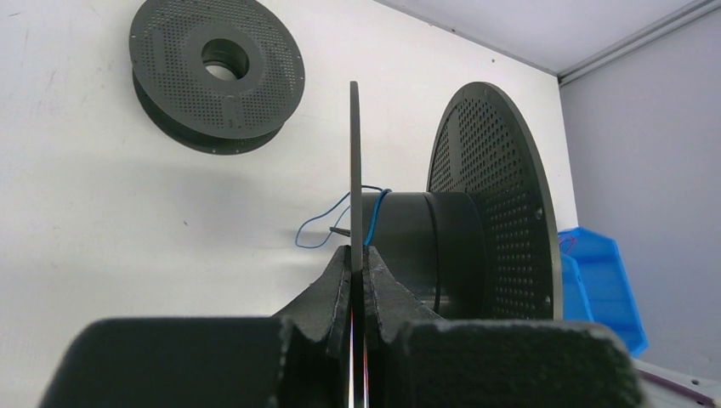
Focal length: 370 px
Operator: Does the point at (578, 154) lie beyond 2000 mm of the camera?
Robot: No
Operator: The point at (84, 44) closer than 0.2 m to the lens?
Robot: No
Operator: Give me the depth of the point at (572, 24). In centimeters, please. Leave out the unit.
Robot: 74.1
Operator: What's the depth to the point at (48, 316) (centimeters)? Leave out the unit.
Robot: 36.5
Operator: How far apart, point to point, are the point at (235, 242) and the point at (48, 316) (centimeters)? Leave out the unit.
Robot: 19.5
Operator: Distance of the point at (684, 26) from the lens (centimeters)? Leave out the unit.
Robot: 71.8
